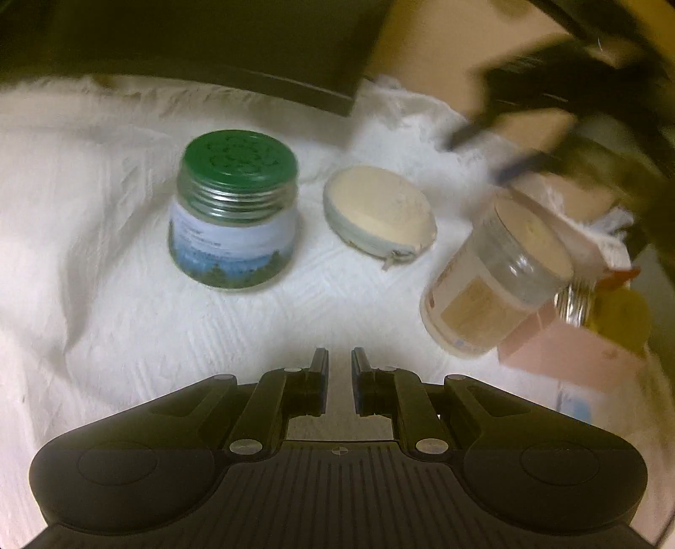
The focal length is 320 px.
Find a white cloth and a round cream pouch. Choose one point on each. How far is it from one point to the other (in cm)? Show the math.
White cloth: pixel (105, 262), depth ≈ 15.9 cm
Round cream pouch: pixel (379, 217), depth ≈ 23.7 cm
Difference across the image ≈ 18.2 cm
Depth difference = 23.7 - 15.9 = 7.8 cm
Straight-line distance = √(difference across the image² + depth difference²) = √(18.2² + 7.8²) = 19.8 cm
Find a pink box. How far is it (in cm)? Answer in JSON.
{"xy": [565, 359], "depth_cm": 20.6}
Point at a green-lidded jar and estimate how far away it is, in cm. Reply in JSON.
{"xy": [234, 210], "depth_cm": 14.2}
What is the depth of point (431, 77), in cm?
29.7
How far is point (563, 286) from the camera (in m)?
0.149
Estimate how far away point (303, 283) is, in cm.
21.1
